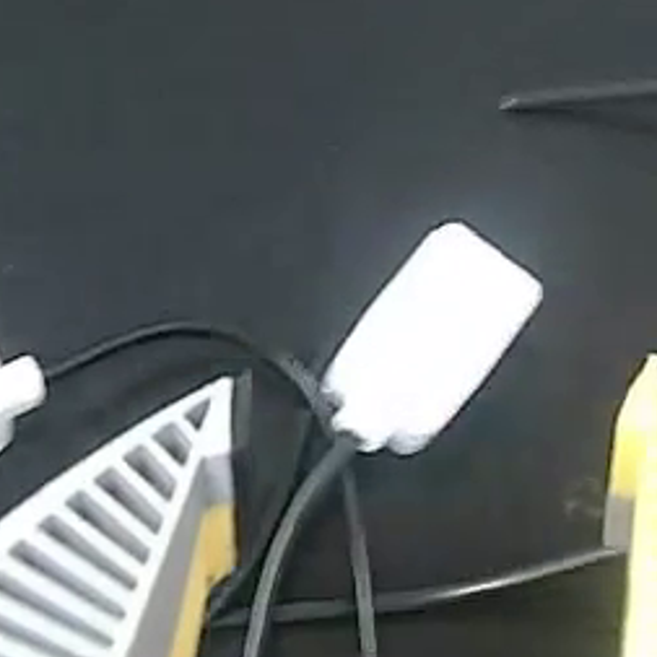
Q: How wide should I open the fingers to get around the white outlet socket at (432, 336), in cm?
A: 3.2 cm
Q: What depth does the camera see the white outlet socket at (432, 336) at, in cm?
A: 27.3 cm
